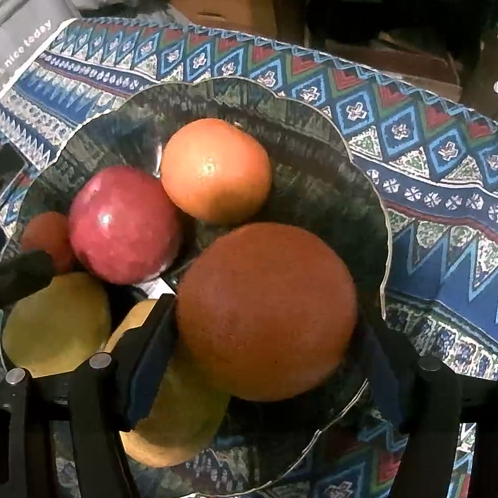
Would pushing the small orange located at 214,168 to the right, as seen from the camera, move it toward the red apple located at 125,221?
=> no
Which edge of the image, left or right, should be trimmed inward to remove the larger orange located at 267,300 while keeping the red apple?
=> right
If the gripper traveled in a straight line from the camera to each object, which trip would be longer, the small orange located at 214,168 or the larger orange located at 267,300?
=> the small orange
